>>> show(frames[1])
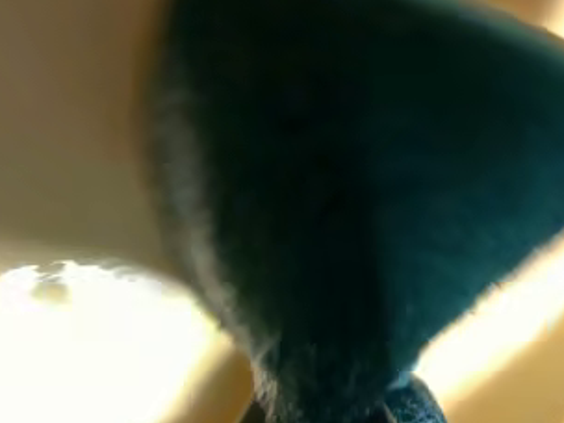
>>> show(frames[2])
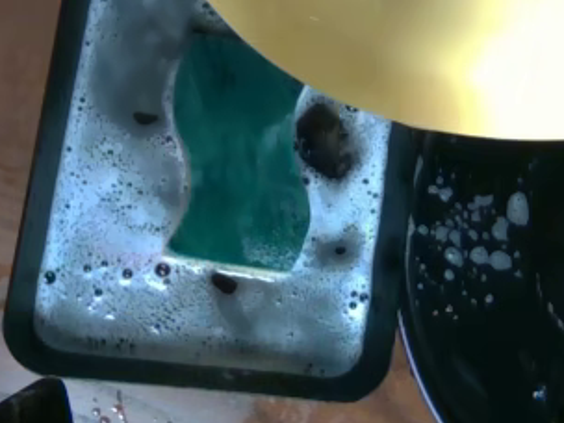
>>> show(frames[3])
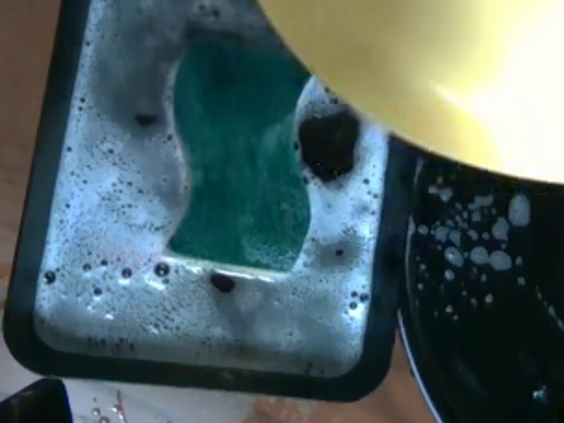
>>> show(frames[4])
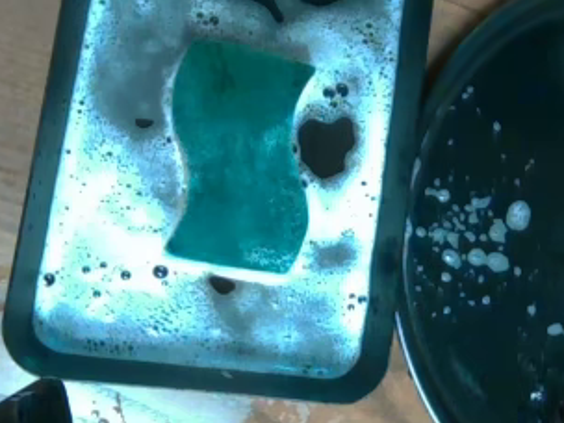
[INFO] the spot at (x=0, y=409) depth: 8 centimetres.
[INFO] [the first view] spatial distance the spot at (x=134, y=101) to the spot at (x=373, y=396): 5 centimetres.
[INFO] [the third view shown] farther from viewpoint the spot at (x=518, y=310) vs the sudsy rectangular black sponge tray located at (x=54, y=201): The spot at (x=518, y=310).
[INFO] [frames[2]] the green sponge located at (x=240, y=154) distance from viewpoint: 32 centimetres.
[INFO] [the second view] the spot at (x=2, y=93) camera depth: 32 centimetres.
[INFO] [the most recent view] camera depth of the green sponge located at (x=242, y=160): 31 centimetres.
